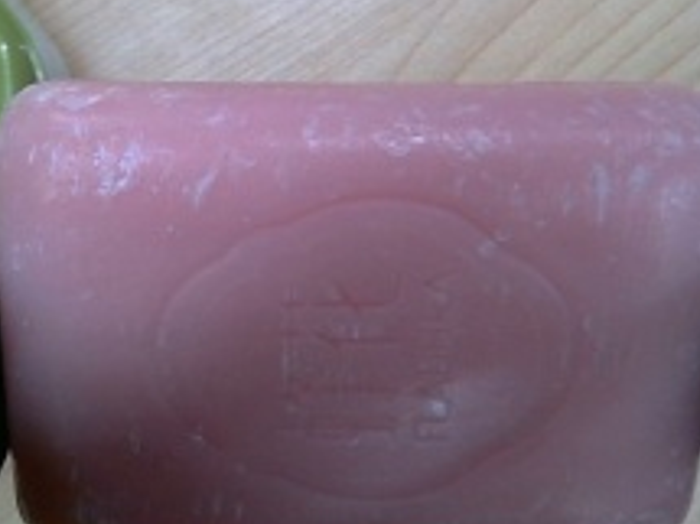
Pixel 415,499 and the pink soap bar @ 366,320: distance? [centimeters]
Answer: 2.1
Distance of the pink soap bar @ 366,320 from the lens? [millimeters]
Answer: 71
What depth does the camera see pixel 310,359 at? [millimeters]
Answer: 71
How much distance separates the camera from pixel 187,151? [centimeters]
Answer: 6.5
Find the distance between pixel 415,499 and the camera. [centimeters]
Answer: 7.7
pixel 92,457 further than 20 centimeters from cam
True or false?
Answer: false
